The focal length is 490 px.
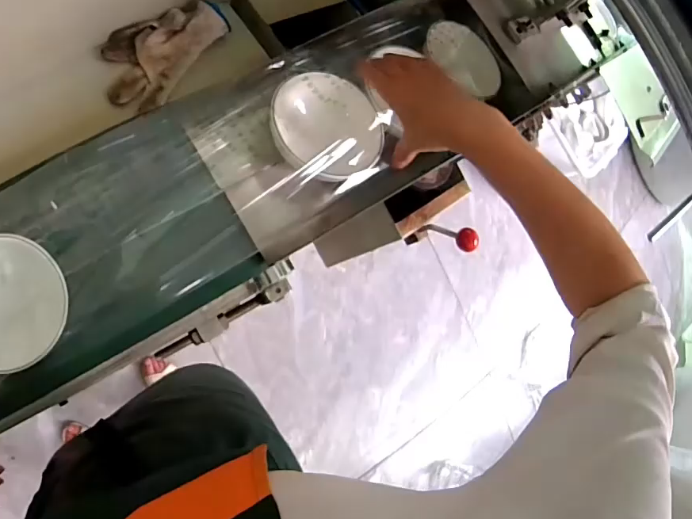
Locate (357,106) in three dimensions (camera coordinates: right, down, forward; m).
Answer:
(0.018, -0.157, 0.492)

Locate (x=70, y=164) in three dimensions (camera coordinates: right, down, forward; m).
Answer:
(-0.242, -0.089, 0.382)

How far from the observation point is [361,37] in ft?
1.688

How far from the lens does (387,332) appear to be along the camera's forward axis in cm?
149.5

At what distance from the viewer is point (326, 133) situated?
488 millimetres

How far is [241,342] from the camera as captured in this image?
4.311ft

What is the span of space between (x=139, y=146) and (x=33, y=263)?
0.149 m

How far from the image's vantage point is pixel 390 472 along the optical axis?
139.7cm

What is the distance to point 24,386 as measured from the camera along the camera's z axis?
331mm

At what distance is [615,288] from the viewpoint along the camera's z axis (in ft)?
1.132

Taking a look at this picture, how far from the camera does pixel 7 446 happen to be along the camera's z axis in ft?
3.220

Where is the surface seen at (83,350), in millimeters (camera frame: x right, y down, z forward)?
(-217, 78, 363)

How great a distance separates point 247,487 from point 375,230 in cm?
40.7

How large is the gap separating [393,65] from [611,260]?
27.6 centimetres

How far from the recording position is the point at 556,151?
1.383 metres
